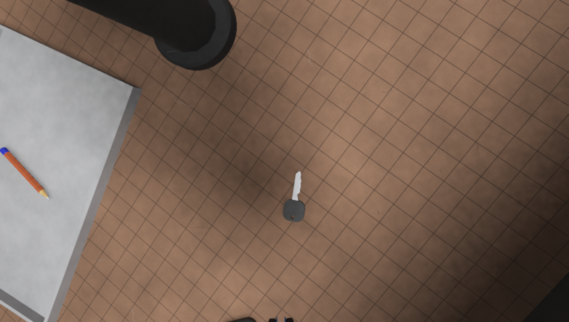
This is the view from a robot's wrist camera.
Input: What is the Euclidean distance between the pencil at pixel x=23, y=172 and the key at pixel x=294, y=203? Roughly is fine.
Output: 338 millimetres
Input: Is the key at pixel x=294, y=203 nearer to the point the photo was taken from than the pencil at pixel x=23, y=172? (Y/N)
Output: Y
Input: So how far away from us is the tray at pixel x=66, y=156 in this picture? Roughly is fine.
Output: 438 millimetres
